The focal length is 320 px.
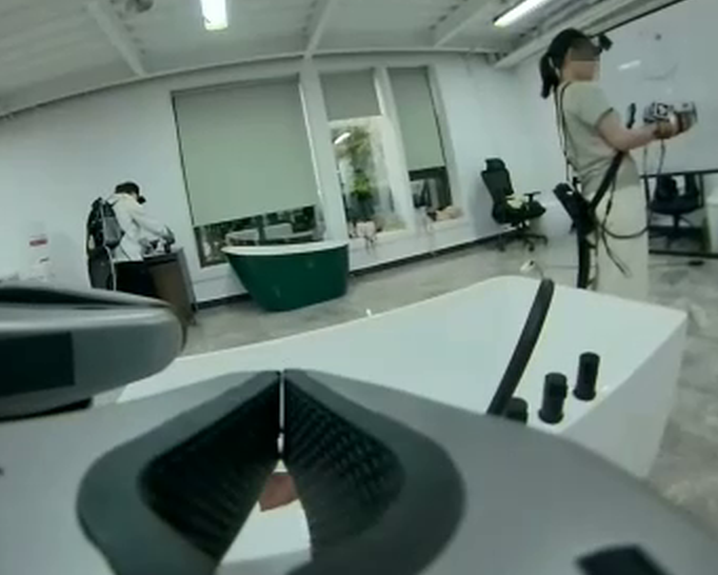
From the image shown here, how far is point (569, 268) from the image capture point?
295.9 centimetres

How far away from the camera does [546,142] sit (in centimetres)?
403.0

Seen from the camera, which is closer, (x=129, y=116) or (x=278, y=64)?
(x=129, y=116)

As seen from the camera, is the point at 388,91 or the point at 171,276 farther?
the point at 388,91

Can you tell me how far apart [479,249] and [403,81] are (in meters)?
2.433

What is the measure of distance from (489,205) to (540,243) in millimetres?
871

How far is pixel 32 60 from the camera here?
1.443 metres

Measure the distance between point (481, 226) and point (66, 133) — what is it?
17.605 feet

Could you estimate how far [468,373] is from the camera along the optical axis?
1282 mm

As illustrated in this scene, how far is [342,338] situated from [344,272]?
205.6cm

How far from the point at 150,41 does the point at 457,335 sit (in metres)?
3.484

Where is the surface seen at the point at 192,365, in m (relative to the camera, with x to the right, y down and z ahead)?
(-0.524, 0.274, 0.955)

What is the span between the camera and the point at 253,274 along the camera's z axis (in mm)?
2861

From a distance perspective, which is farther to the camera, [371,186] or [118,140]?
[371,186]

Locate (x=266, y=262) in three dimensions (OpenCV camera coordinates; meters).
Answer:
(-0.830, -0.212, 2.794)

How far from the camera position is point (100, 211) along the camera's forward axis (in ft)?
6.201

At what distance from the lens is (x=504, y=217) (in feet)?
12.810

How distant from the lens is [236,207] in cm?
332.5

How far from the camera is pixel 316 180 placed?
3552 millimetres

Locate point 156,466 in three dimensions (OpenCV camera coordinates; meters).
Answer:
(-0.049, 0.050, 0.071)

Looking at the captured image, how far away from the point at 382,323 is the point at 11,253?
4.098m
